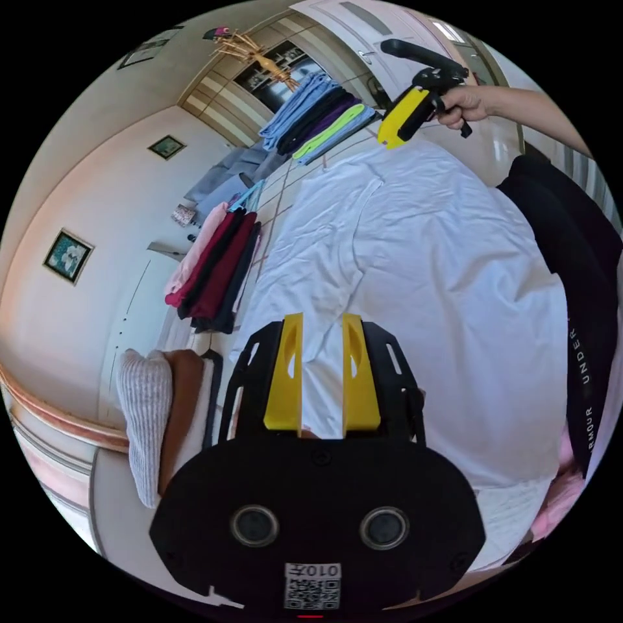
Operator: The point at x=196, y=329 — depth?
Robot: About 23.3 inches
Operator: Could you check which is nearer to the camera, the point at x=366, y=222 or the point at x=217, y=348?
Robot: The point at x=366, y=222
Operator: Report the point-to-point distance between the point at x=366, y=222 and the point at x=157, y=286.
Robot: About 90.0 inches
